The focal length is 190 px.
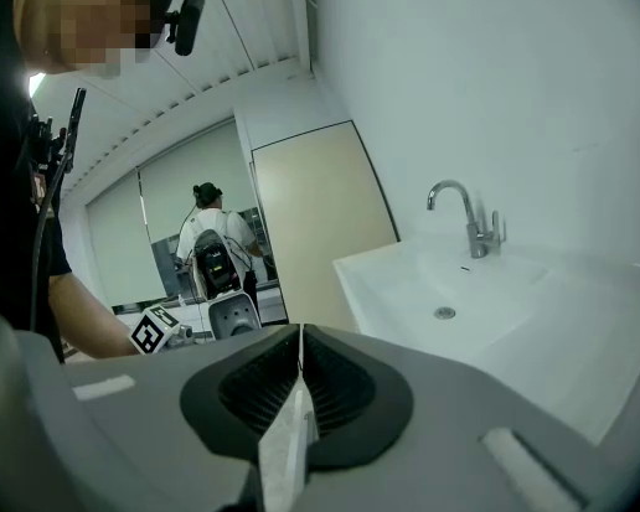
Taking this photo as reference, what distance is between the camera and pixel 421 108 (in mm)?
574

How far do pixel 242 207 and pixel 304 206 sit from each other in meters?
1.091

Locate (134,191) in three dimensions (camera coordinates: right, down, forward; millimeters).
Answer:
(-2785, -888, 1943)

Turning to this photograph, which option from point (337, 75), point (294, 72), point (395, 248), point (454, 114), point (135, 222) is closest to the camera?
point (454, 114)

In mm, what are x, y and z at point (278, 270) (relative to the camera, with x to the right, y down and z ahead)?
(-299, 111, 1338)

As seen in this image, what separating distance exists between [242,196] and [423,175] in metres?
1.907

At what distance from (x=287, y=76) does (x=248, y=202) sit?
1576 mm

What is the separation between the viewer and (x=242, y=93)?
5.128ft

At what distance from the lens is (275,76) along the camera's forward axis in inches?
59.90

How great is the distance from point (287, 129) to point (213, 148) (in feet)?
3.341

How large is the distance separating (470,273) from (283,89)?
2.350 meters

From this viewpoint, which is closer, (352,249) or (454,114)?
(454,114)

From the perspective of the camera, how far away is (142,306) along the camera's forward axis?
2.304 metres

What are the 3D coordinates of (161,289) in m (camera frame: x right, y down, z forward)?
(-2.284, 0.560, 2.218)

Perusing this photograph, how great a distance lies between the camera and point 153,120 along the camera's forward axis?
4.897ft

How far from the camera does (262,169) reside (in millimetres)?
1361

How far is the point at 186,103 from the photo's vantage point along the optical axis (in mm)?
1505

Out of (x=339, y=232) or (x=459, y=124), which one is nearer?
(x=459, y=124)

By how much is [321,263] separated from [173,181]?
7.547ft

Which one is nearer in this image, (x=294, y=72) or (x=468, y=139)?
(x=468, y=139)

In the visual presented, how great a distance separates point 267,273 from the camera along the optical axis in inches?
93.99

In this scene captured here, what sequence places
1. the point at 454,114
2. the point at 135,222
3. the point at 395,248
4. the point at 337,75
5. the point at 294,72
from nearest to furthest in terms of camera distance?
the point at 454,114 → the point at 395,248 → the point at 337,75 → the point at 294,72 → the point at 135,222

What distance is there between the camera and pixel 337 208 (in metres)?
1.316
